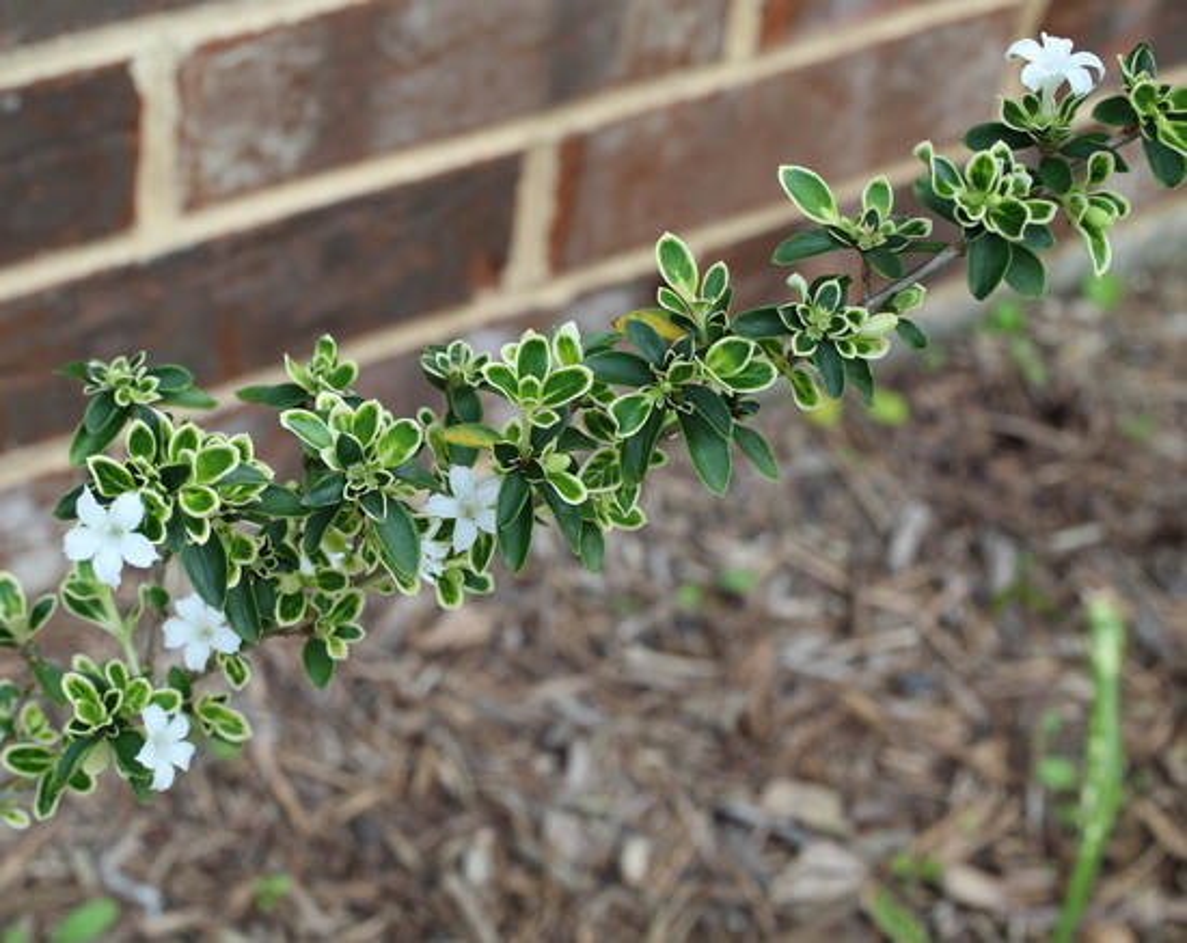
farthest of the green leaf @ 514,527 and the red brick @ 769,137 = The red brick
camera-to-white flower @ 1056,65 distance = 44.0 cm
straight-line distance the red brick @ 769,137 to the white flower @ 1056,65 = 43.5 cm
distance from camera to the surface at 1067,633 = 90.1 cm
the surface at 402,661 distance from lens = 85.1 cm
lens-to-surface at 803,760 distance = 83.7 cm
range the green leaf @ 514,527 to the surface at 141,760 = 8.6 cm
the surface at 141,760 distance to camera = 44.9 cm
